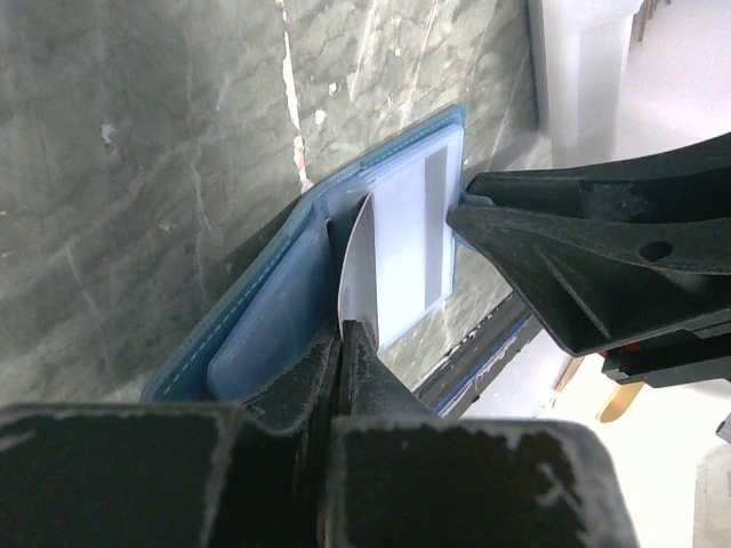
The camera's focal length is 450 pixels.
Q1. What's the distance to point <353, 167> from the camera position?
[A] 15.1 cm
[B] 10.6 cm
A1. [A]

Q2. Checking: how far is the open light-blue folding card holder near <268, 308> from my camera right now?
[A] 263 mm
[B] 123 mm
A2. [B]

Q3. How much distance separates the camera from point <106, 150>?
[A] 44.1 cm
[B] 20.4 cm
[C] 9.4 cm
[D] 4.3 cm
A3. [C]

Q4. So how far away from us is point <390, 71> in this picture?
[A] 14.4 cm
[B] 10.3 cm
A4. [A]

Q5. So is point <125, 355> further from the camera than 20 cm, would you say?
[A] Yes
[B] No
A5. [B]

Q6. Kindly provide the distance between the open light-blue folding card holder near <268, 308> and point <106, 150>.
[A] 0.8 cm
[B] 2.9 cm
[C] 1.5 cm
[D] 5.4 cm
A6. [D]

